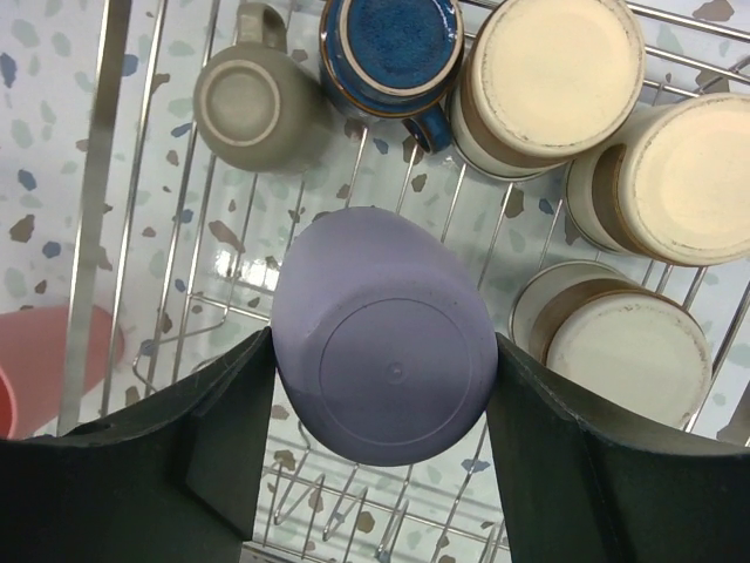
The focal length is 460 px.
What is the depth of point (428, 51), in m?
0.184
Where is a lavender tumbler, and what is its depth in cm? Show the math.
Location: (383, 333)
Opposite edges: (280, 375), (480, 295)
Size in pixels = sqrt((480 - 280)**2 + (375 - 295)**2) = 215 px
Real size ~ 5.4 cm
Depth = focal length * real size / size in pixels = 460 * 5.4 / 215 = 11.6 cm
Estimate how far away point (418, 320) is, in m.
0.110
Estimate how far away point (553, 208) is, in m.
0.288
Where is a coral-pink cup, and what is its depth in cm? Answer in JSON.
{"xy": [32, 333], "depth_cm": 26.8}
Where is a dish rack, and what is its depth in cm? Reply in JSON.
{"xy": [326, 509], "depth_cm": 35.2}
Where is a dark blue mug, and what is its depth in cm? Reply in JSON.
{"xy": [391, 53], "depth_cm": 18.3}
